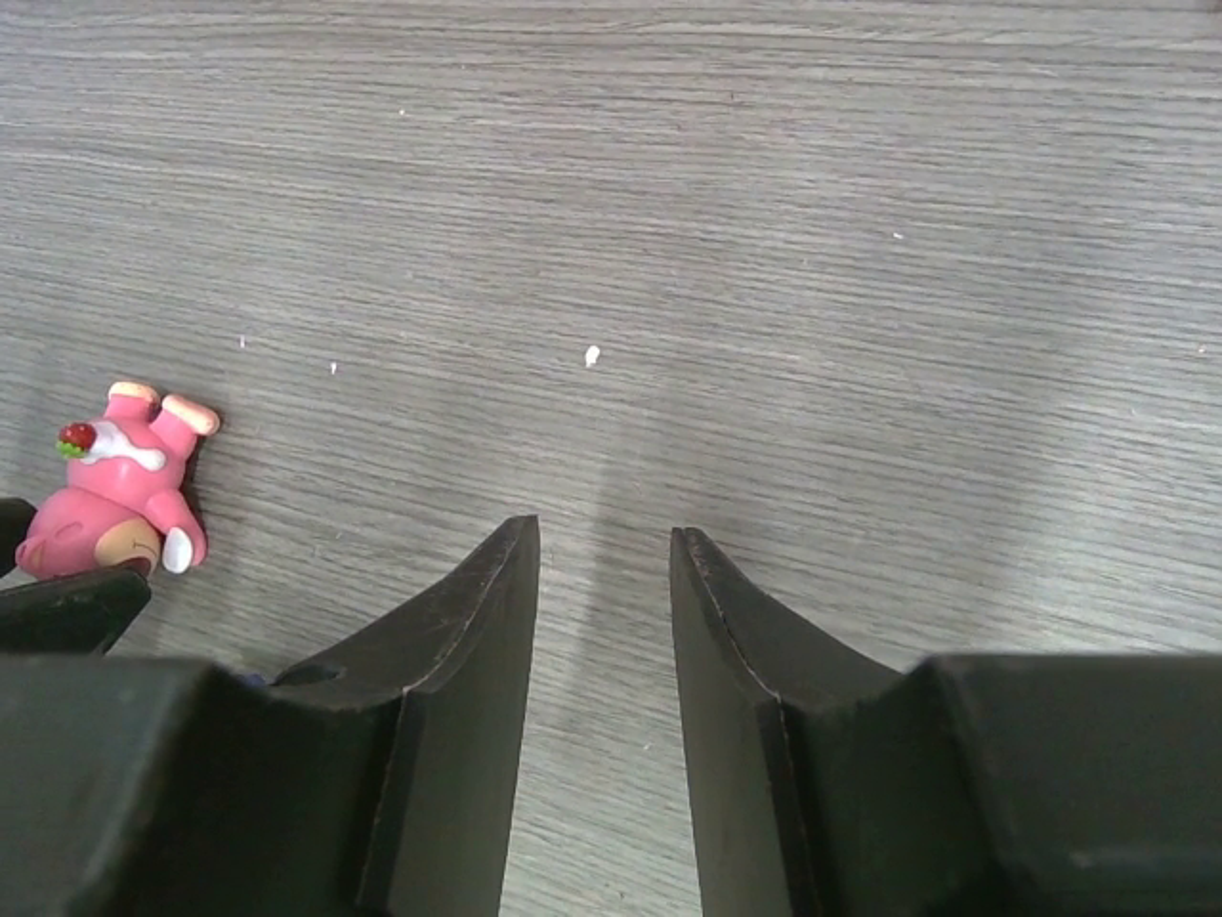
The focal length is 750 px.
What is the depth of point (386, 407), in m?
0.216
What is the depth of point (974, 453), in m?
0.174
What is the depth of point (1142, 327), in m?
0.166
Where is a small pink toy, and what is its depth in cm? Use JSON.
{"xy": [121, 501], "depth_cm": 21.1}
